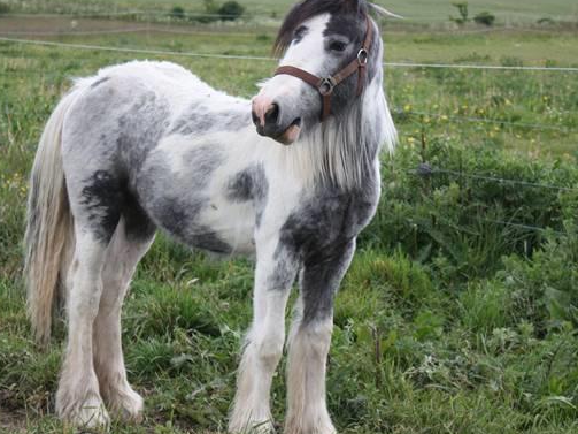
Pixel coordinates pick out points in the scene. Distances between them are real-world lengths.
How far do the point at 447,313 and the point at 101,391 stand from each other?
209 centimetres

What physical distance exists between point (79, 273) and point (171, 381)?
0.74 meters

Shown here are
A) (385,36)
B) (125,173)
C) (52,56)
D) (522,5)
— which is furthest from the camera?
(522,5)

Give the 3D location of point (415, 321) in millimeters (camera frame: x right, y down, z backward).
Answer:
(695, 575, -4857)

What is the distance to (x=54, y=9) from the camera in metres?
33.3

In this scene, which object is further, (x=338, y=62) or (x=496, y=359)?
(x=496, y=359)

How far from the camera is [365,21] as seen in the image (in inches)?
135

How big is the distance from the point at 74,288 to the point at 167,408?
0.72 meters

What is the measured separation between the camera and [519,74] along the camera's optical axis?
15.0 m

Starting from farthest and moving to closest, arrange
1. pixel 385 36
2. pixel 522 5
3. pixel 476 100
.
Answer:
pixel 522 5 → pixel 385 36 → pixel 476 100

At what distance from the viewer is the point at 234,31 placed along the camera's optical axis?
1106 inches

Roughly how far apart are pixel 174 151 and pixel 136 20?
2766 cm

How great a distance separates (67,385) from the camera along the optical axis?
13.4ft

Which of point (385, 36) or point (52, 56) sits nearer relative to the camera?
point (52, 56)

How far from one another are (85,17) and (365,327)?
89.3ft

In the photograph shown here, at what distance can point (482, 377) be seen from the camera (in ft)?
14.1

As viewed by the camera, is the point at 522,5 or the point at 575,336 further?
the point at 522,5

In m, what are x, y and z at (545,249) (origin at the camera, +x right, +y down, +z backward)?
(1.59, 0.20, -5.50)

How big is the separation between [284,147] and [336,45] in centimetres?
47

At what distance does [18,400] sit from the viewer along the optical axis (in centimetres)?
425

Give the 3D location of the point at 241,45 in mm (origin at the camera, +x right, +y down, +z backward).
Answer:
(-1277, -4640, -23805)

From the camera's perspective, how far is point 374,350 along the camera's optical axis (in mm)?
4433

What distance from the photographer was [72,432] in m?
3.56
